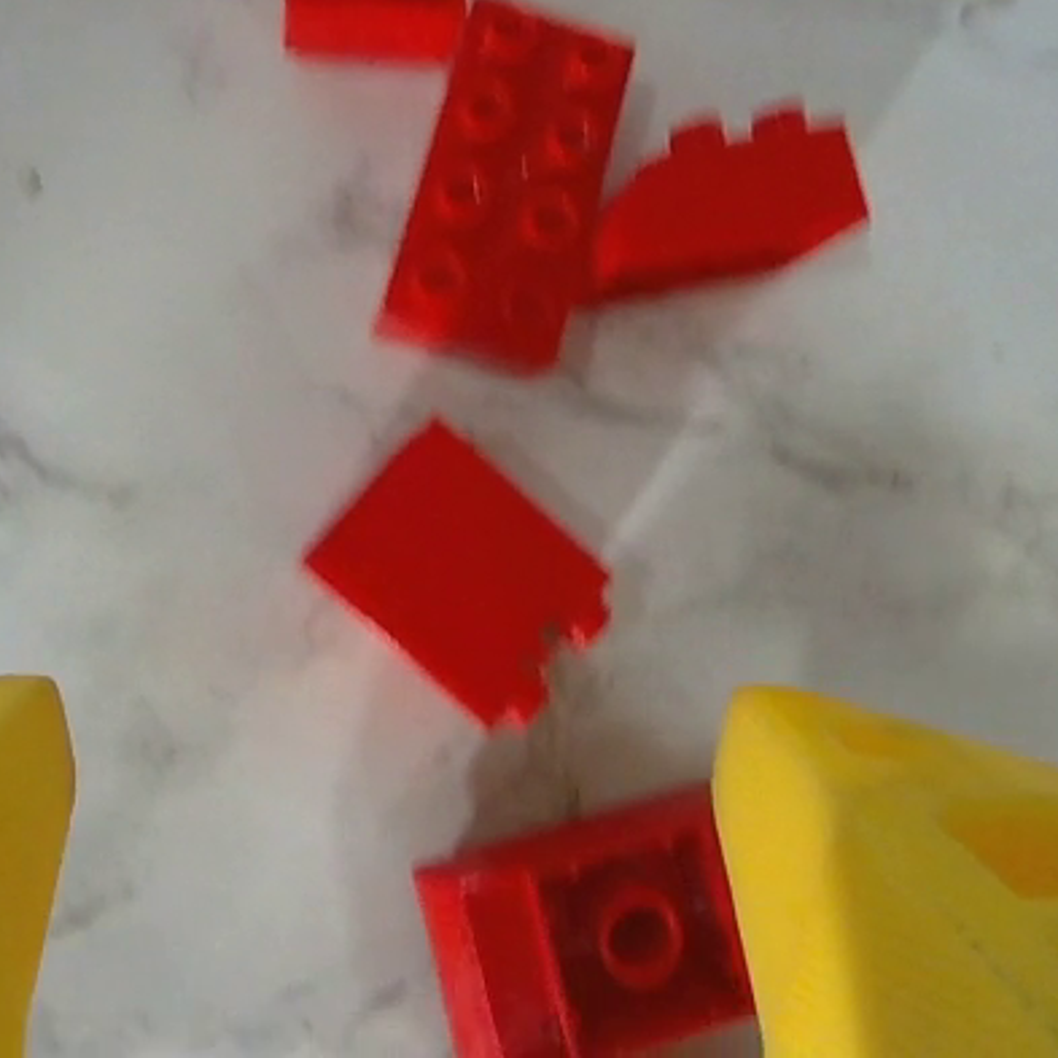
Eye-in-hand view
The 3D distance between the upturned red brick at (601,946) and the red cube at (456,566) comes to 6.5 cm.
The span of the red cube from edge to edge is 3.8 cm.
